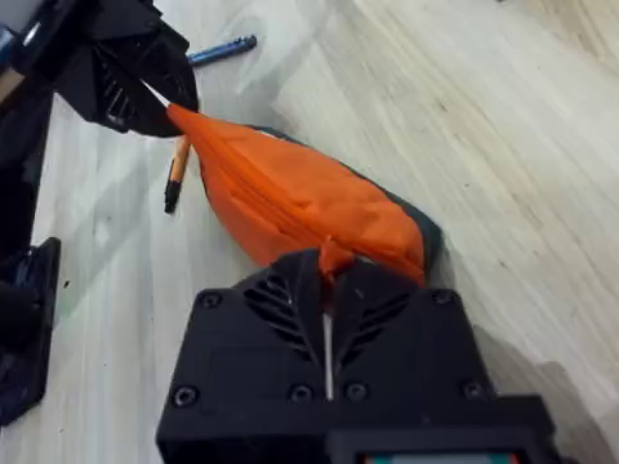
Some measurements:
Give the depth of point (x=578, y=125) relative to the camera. ~24.9 centimeters.
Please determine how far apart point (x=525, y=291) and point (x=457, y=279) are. ~3.6 centimeters.
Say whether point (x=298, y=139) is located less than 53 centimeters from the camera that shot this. Yes.
